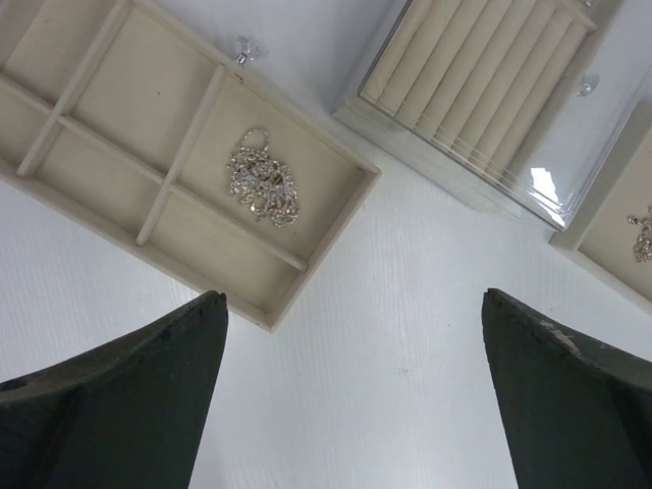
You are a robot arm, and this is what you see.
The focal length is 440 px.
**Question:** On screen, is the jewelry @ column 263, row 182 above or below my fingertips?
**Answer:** Above.

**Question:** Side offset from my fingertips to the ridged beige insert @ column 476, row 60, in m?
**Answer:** 0.087 right

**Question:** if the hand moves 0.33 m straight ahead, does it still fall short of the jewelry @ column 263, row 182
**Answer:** Nope.

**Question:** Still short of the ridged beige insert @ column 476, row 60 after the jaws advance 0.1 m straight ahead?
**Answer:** Yep.

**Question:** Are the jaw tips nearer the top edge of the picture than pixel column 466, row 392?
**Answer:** Yep.

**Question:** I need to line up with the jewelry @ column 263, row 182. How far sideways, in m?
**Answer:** 0.062 left

